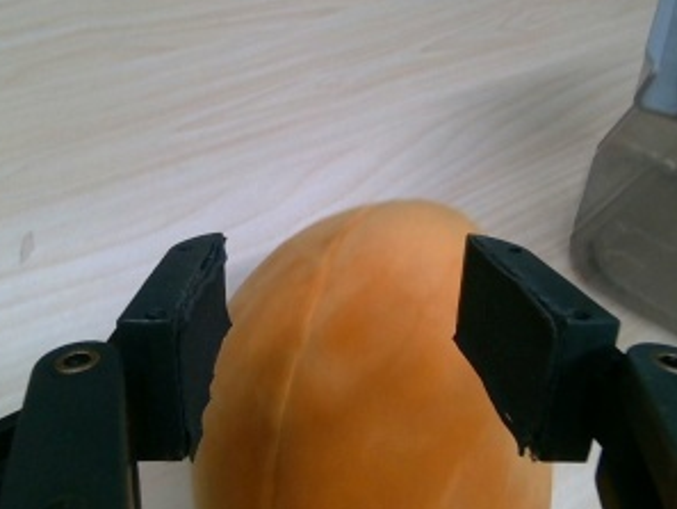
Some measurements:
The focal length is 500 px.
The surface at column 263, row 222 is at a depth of 0.259 m.
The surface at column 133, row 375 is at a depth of 0.073 m.
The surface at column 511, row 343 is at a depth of 0.086 m.
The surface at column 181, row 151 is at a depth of 0.268 m.
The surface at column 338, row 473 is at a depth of 0.109 m.
